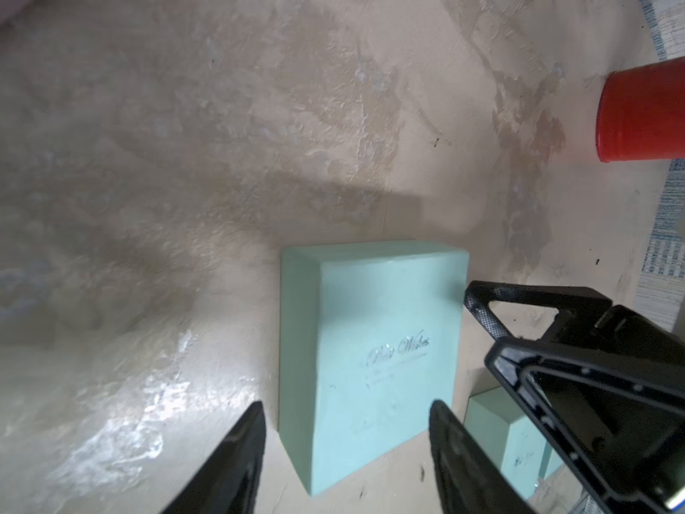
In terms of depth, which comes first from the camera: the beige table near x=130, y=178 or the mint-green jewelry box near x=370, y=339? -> The beige table is nearer.
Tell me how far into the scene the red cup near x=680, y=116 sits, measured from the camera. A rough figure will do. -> That's 25 cm.
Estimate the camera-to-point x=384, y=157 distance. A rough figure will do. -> That's 15 cm.
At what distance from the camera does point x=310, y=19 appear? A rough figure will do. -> It's 12 cm away.
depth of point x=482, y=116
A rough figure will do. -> Looks like 19 cm.
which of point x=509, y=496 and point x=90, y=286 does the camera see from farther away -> That's point x=90, y=286.
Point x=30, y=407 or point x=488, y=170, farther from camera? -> Farther: point x=488, y=170
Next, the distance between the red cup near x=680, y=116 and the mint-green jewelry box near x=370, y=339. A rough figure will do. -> It comes to 35 cm.
